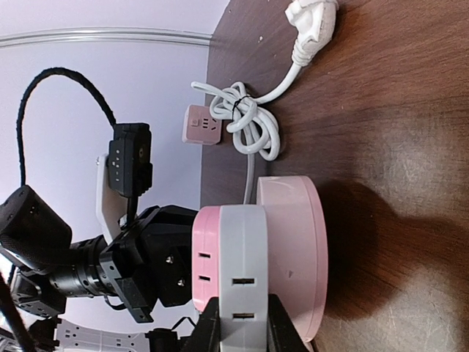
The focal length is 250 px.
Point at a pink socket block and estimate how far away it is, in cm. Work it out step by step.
Location: (202, 130)
Opposite edges: (200, 143), (205, 106)
Size in the image = sqrt((205 - 200)^2 + (143 - 106)^2) = 37 px
Physical size ≈ 6.3 cm
Distance from the camera = focal length * physical size / size in the image = 250 * 6.3 / 37 = 42.6 cm
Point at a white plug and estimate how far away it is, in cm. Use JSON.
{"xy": [313, 16], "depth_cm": 12.4}
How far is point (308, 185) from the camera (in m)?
0.124
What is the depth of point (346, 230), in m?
0.131
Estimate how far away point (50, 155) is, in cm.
53.8
